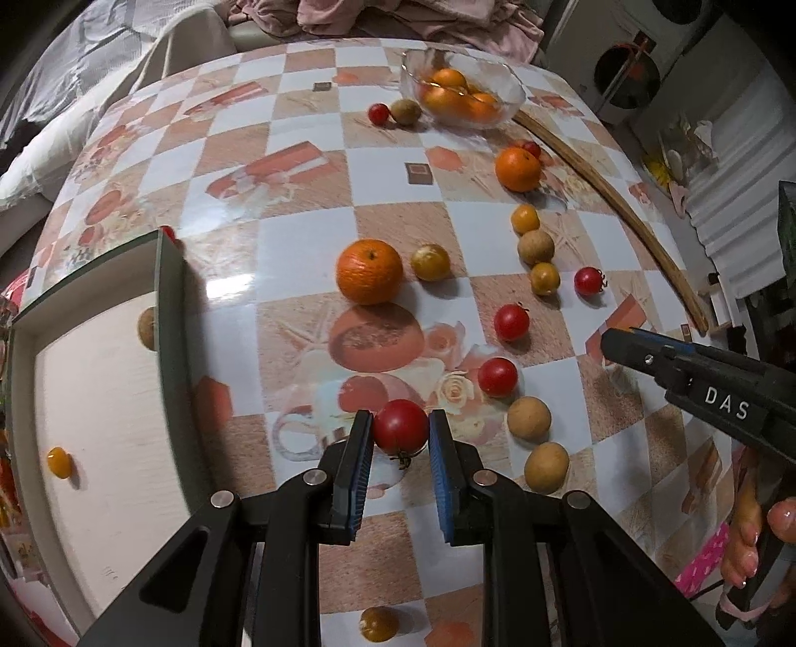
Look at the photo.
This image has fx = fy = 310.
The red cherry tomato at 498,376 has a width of 2.2 cm.
